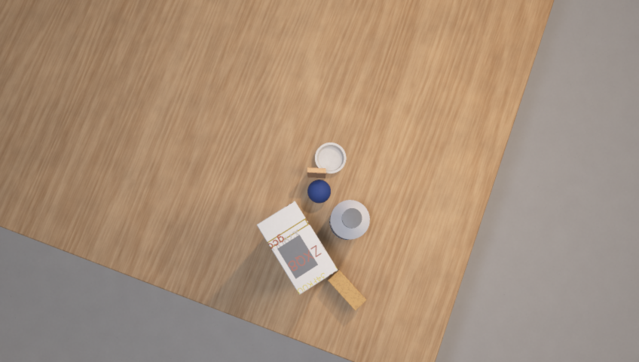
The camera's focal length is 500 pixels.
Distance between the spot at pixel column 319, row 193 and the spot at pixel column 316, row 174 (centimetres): 3.3 cm
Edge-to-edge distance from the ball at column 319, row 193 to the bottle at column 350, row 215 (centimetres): 2.1 cm
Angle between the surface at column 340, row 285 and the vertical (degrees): 90 deg
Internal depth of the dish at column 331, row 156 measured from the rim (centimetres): 1.0 cm
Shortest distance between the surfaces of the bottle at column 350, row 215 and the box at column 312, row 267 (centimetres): 2.8 cm
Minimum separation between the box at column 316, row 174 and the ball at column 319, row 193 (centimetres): 0.6 cm
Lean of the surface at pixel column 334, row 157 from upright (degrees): 90 deg
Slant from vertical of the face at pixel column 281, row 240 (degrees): 90 deg
